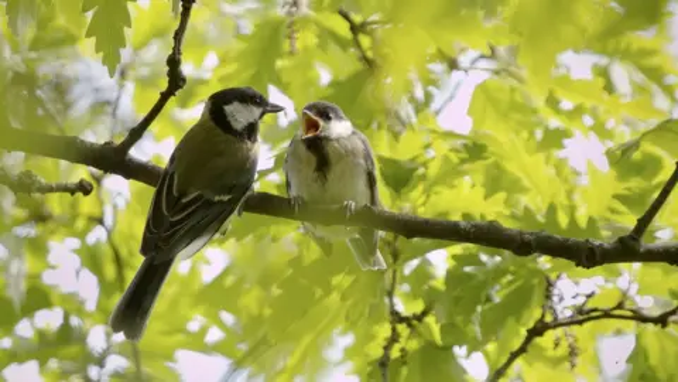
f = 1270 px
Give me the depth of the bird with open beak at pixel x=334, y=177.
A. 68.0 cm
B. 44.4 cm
A
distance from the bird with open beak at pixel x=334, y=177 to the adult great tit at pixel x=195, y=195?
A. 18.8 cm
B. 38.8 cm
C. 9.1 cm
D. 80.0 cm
C
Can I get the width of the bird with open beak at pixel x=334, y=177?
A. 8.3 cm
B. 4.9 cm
B
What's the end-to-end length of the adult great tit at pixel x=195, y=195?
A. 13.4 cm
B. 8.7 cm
A
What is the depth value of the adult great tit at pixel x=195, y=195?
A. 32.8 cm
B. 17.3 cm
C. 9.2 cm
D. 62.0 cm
D
